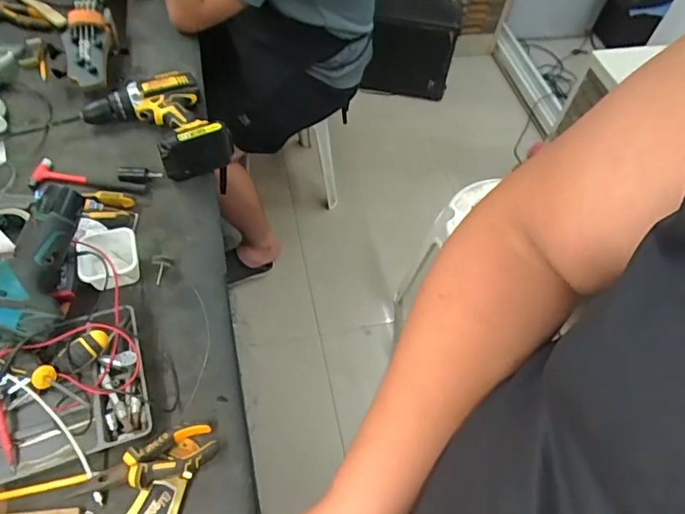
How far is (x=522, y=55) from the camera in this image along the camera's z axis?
2.485m

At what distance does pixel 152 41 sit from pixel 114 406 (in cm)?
75.4

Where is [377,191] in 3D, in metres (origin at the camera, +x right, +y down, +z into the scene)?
(0.128, -0.235, 1.799)

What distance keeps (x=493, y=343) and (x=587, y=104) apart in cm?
117.5

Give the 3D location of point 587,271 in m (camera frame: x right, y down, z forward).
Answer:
(0.153, 0.009, 0.312)

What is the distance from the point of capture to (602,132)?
11.53 inches

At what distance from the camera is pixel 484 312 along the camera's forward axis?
339mm

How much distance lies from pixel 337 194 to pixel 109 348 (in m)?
1.237

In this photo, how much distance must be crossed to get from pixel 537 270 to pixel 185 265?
515mm

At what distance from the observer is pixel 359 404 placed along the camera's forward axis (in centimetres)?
140.1

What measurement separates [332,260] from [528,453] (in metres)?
1.423

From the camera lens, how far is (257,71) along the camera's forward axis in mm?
1176

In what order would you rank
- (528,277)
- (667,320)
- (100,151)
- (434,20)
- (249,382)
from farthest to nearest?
(434,20) > (249,382) > (100,151) > (528,277) > (667,320)

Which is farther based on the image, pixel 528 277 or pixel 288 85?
pixel 288 85

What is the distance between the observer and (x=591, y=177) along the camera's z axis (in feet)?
0.956

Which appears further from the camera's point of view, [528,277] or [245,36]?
[245,36]

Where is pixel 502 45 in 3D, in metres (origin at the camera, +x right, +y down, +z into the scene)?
(0.762, -1.010, 2.385)

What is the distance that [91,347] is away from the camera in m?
0.577

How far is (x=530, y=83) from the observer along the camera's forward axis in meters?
2.373

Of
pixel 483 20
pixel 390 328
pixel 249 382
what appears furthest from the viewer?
pixel 483 20

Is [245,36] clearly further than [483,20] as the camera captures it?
No

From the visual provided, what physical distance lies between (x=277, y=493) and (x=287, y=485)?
2.8 cm

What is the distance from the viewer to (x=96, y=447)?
55.3 cm
